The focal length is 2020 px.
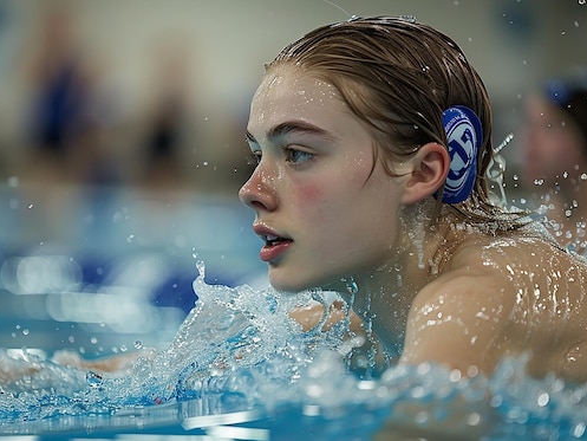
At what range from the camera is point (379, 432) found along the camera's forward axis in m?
2.64

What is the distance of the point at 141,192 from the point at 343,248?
1454 centimetres

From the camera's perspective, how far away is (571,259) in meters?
3.70

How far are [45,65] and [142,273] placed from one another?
6398 mm

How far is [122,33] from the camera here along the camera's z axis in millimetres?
21807

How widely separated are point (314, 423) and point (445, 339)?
0.82 ft

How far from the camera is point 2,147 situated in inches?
801

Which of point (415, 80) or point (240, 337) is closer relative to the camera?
point (415, 80)

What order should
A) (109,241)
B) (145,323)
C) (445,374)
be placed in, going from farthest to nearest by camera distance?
(109,241)
(145,323)
(445,374)

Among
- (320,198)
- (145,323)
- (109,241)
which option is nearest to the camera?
(320,198)

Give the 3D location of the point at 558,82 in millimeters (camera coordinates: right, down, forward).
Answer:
(1130, -590, 8640)

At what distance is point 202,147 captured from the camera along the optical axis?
72.7ft

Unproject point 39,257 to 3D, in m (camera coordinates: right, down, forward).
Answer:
(-1.58, 0.23, 12.57)

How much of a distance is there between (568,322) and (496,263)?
19 cm

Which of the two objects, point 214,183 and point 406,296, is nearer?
point 406,296

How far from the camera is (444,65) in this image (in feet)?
11.9

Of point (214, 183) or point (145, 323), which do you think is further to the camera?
point (214, 183)

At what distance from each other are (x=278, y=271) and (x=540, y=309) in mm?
466

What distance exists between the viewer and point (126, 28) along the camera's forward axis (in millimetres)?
21885

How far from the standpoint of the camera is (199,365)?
4.23m

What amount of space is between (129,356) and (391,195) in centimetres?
154

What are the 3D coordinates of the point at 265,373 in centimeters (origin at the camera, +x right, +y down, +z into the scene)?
(-5, 28, 366)

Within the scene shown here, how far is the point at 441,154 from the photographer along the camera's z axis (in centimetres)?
358
